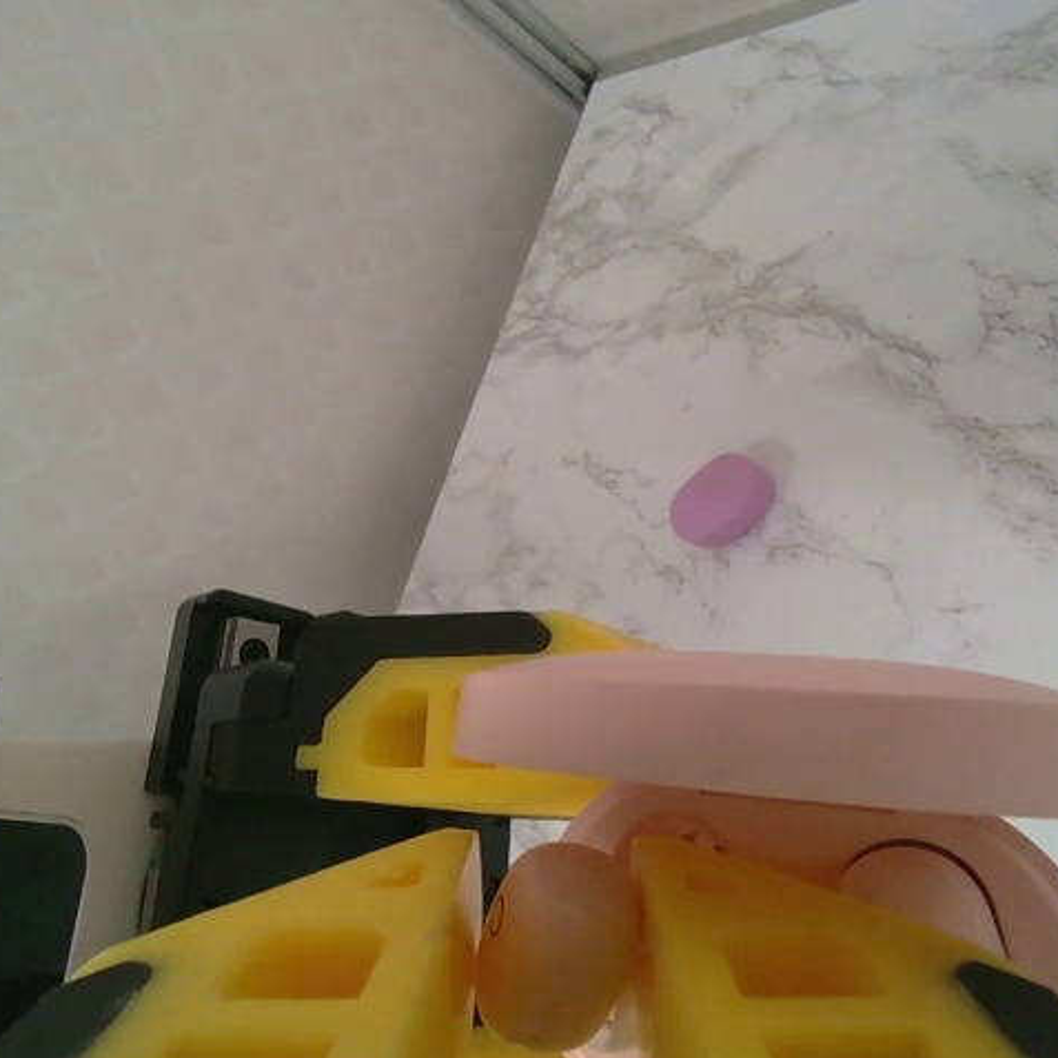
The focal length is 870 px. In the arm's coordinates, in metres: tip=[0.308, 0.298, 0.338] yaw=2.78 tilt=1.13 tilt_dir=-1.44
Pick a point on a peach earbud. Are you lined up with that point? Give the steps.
Peach earbud: pixel (553, 954)
Spot straight below the gripper: (565, 861)
Offset right in the image ≈ 0.006 m
Offset up in the image ≈ -0.010 m
Image right, in the arm's axes = (cos(yaw), sin(yaw)) = (cos(2.78), sin(2.78)) = (-0.935, 0.354)
Image up, in the arm's axes = (-sin(yaw), cos(yaw)) = (-0.354, -0.935)
Move = offset right · image right + offset up · image up = 0.006 · (-0.935, 0.354) + (-0.010) · (-0.354, -0.935) = (-0.002, 0.011) m
Goal = tip + move = (0.308, 0.298) + (-0.002, 0.011) = (0.306, 0.309) m
Distance to move = √((-0.002)² + 0.011²) = 0.011 m
Lined up (within 0.02 m)? 0.011 < 0.02, so yes
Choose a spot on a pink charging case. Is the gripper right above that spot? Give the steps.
Pink charging case: pixel (999, 910)
Spot straight below the gripper: (565, 861)
Offset right in the image ≈ 0.037 m
Offset up in the image ≈ -0.006 m
Image right, in the arm's axes = (cos(yaw), sin(yaw)) = (cos(2.78), sin(2.78)) = (-0.935, 0.354)
Image up, in the arm's axes = (-sin(yaw), cos(yaw)) = (-0.354, -0.935)
Move = offset right · image right + offset up · image up = 0.037 · (-0.935, 0.354) + (-0.006) · (-0.354, -0.935) = (-0.032, 0.019) m
Goal = tip + move = (0.308, 0.298) + (-0.032, 0.019) = (0.276, 0.317) m
Distance to move = √((-0.032)² + 0.019²) = 0.037 m
Lined up (within 0.02 m)? 0.037 ≥ 0.02, so no
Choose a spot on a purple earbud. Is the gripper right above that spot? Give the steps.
Purple earbud: pixel (721, 497)
Spot straight below the gripper: (565, 861)
Offset right in the image ≈ -0.164 m, after correcting for the viewing angle (in raw pixels, the point is right of the landing spot)
Offset up in the image ≈ 0.220 m
Image right, in the arm's axes = (cos(yaw), sin(yaw)) = (cos(2.78), sin(2.78)) = (-0.935, 0.354)
Image up, in the arm's axes = (-sin(yaw), cos(yaw)) = (-0.354, -0.935)
Move = offset right · image right + offset up · image up = -0.164 · (-0.935, 0.354) + 0.220 · (-0.354, -0.935) = (0.075, -0.264) m
Goal = tip + move = (0.308, 0.298) + (0.075, -0.264) = (0.383, 0.034) m
Distance to move = √(0.075² + (-0.264)²) = 0.274 m
Lined up (within 0.02 m)? 0.274 ≥ 0.02, so no
